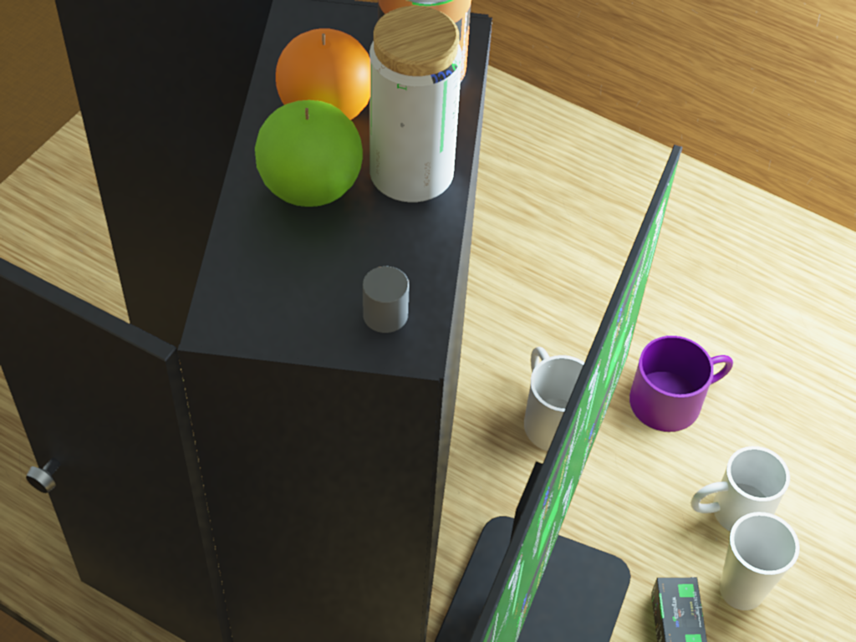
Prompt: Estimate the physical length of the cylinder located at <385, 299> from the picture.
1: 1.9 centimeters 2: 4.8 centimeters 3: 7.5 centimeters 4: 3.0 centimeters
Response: 2

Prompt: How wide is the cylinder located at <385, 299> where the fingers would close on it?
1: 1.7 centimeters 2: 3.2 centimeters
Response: 2

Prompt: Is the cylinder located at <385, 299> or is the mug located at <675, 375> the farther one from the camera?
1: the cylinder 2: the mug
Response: 2

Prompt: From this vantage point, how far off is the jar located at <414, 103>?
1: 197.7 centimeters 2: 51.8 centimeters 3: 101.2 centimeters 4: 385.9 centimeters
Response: 3

